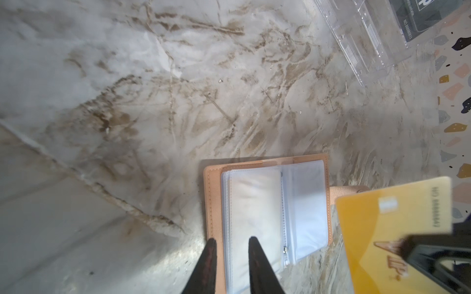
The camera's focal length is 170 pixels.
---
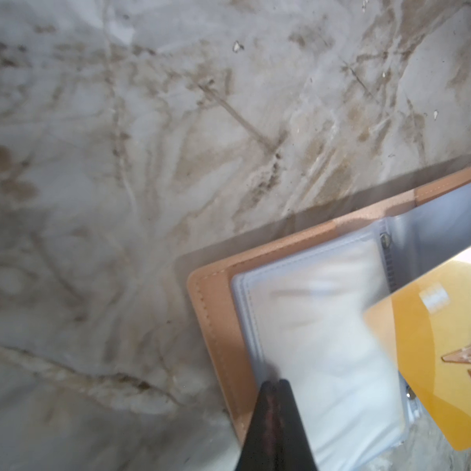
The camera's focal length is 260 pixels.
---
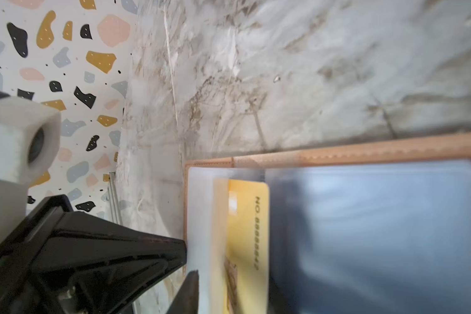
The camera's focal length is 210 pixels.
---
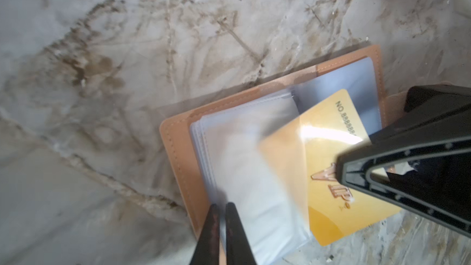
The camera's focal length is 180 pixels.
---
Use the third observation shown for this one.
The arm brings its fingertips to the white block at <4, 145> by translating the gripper 8.4 cm to the left, 5.8 cm up and 0.9 cm forward.
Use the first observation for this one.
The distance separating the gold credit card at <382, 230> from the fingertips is 12.1 cm.
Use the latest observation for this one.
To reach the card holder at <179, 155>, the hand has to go left.
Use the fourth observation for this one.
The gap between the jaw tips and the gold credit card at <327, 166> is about 6.5 cm.
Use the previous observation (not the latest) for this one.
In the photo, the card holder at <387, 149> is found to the right of the gripper.
